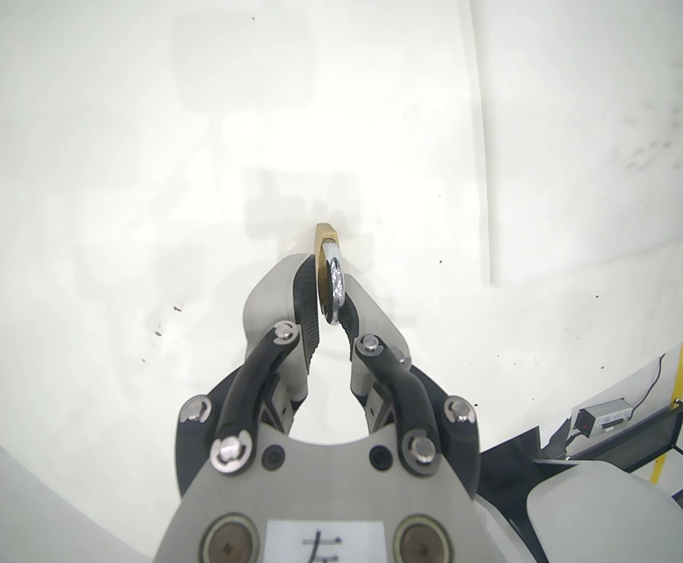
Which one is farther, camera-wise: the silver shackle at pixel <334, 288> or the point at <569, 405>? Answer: the point at <569, 405>
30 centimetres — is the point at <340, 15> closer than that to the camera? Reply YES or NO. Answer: YES
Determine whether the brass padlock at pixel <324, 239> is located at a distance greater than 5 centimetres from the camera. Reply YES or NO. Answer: YES
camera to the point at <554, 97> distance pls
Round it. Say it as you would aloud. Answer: fourteen centimetres
